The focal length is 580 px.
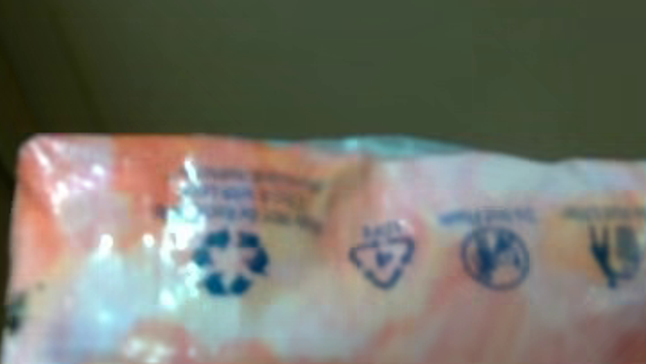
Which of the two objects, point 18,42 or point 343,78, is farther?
point 18,42

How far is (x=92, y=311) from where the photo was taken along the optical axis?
60mm

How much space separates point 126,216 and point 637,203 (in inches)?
2.25

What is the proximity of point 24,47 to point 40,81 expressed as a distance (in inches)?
1.37

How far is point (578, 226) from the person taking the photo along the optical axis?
0.207 feet

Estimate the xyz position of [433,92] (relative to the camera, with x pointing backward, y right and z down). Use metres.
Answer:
(-0.448, 0.085, -0.068)

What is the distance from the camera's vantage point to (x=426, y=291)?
2.37 inches

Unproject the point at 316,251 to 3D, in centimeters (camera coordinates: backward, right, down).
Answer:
(-6.3, -0.1, 0.8)

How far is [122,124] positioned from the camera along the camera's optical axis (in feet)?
1.824

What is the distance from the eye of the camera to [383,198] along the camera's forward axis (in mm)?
65

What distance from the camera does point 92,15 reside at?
19.34 inches

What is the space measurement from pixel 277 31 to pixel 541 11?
0.192 meters

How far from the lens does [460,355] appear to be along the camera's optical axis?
5.8cm

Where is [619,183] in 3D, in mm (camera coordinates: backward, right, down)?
(-66, 35, 0)

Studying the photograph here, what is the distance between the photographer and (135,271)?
61 millimetres

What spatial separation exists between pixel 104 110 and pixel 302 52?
20.7 cm

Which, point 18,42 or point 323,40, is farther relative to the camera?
point 18,42

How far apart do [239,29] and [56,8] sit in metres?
0.156

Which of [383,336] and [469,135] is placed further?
[469,135]

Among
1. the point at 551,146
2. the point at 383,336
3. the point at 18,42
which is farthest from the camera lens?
the point at 18,42

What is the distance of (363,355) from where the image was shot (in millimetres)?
58

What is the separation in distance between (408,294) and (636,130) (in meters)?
0.422

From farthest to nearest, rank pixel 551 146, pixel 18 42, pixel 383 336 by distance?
pixel 18 42 → pixel 551 146 → pixel 383 336
